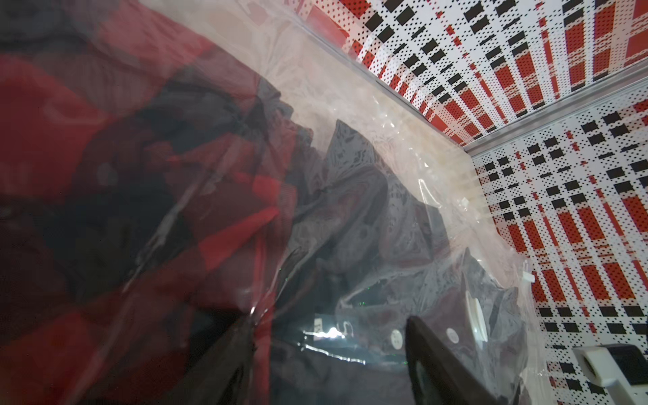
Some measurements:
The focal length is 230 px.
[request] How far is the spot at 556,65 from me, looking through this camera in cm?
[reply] 44.5
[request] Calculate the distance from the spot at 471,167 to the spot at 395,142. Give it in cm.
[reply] 36.5
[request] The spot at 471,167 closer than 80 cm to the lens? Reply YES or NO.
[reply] YES
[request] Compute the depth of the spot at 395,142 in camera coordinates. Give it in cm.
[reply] 33.5
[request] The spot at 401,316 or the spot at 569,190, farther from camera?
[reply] spot at 569,190
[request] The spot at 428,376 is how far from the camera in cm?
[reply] 7.6
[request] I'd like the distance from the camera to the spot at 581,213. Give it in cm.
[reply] 51.7
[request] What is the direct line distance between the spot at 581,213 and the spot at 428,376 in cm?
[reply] 70.4
